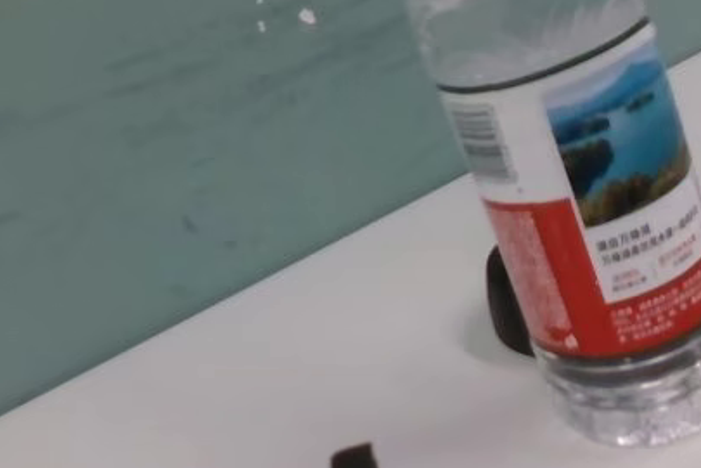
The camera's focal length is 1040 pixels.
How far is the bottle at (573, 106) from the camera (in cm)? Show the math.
Physical size ≈ 5.9 cm
Edges: (459, 143), (665, 77)
Apparent size = √((665 − 459)² + (143 − 77)²) = 216 px
Distance = focal length × physical size / apparent size = 1040 × 5.9 / 216 = 28.4 cm
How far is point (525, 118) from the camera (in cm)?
28.2
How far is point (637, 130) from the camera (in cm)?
28.3
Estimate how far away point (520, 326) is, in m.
0.395
